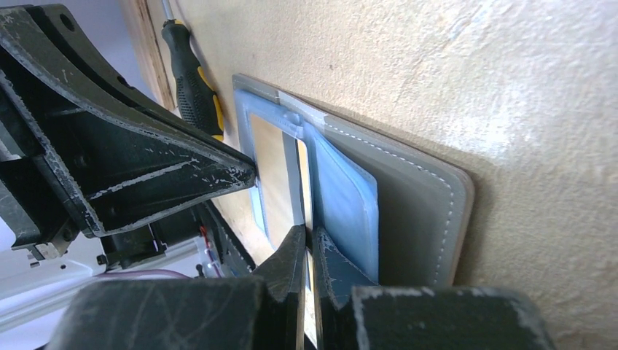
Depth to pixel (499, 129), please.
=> 2.6 in.
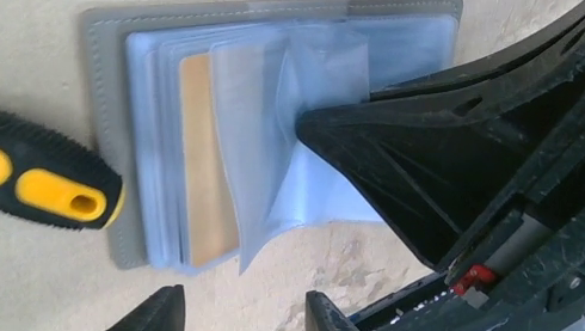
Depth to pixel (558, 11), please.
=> 10.7 in.
